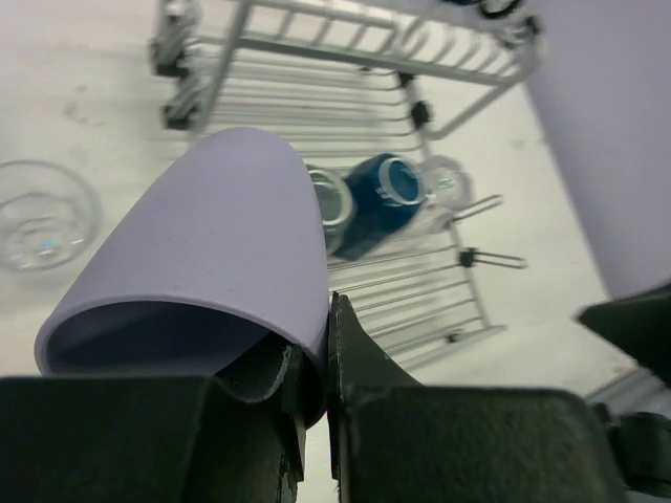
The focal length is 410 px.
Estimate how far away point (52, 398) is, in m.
0.033
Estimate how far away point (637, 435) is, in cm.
48.5
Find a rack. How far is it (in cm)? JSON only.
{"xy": [339, 94], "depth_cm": 58.1}
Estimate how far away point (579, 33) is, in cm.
79.0
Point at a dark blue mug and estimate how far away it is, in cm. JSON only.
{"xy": [385, 183], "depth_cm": 35.4}
